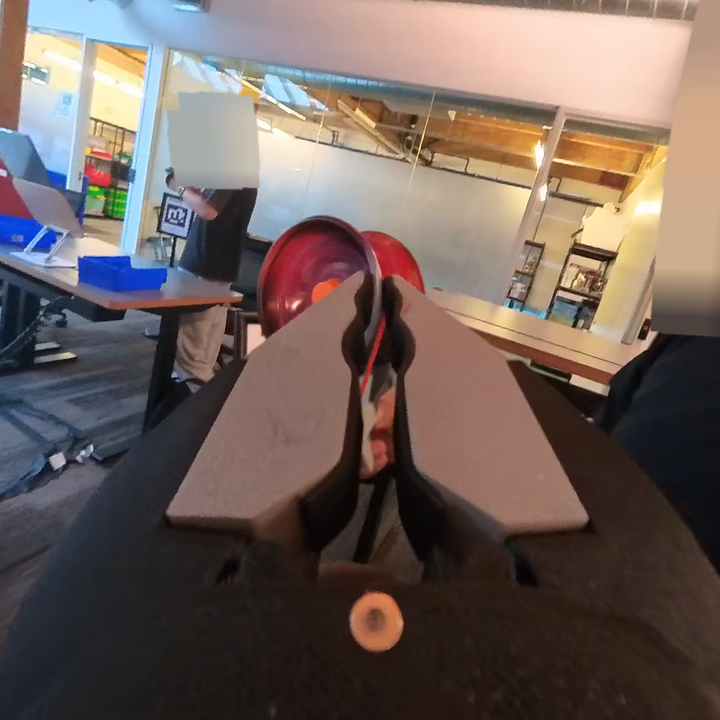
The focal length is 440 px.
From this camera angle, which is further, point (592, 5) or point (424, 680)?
point (592, 5)

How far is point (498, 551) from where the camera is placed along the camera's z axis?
2.45 inches

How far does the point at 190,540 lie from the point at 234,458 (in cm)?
1.4

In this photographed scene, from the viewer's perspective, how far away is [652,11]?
184.2 centimetres

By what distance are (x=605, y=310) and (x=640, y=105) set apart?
166.9 cm

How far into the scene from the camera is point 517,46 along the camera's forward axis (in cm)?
278.1

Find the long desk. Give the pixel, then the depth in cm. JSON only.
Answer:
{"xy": [117, 299], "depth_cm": 173.0}

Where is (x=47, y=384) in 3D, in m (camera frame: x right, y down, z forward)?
(-1.717, 0.111, 2.537)

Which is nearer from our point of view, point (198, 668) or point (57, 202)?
point (198, 668)

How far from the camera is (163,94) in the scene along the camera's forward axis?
4.193 m

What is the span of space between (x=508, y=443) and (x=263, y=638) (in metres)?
0.047

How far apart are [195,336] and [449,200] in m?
2.133

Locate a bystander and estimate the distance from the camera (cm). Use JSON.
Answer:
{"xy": [208, 242], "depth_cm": 235.2}

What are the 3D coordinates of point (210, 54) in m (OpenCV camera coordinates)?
(-1.386, -2.884, 3.890)

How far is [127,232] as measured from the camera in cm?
461.9

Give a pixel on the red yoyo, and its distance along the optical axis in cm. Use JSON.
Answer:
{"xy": [309, 275], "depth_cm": 16.2}

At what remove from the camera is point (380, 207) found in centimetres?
350.8

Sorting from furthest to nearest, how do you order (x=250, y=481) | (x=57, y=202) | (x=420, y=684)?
(x=57, y=202)
(x=250, y=481)
(x=420, y=684)

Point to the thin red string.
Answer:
[368, 374]

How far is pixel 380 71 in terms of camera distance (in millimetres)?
3262

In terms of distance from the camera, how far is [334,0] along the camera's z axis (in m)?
3.275
